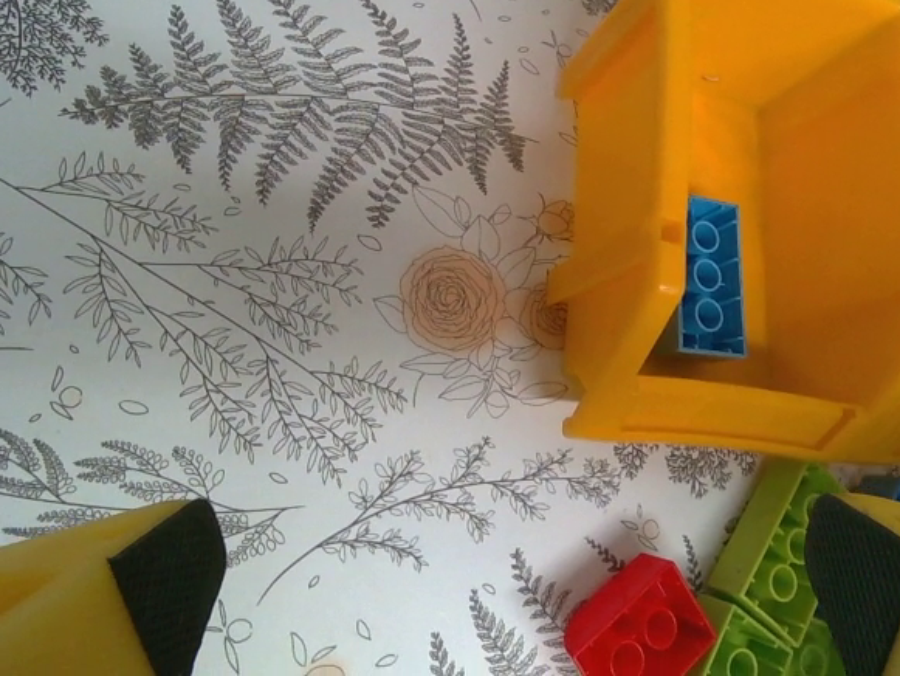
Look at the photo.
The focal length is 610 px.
if the hand moves 0.04 metres straight ahead, does it still fall short of the red brick at x=643, y=620
Write 1 for yes and 0 for no.
1
if the hand moves 0.1 metres straight ahead, does it still fall short of the blue brick at x=713, y=281
Write 1 for yes and 0 for no.
1
if the hand moves 0.042 metres straight ahead, does it still fall short of the orange bin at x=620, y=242
Write 1 for yes and 0 for no.
1
Which way must you shift to be aligned with the blue brick at x=713, y=281: left or right?
right
With depth held fixed, what translation aligns the gripper with the red brick at x=643, y=620?
0.046 metres right, then 0.111 metres down
lateral offset of the orange bin from the gripper fingers?
0.034 metres right
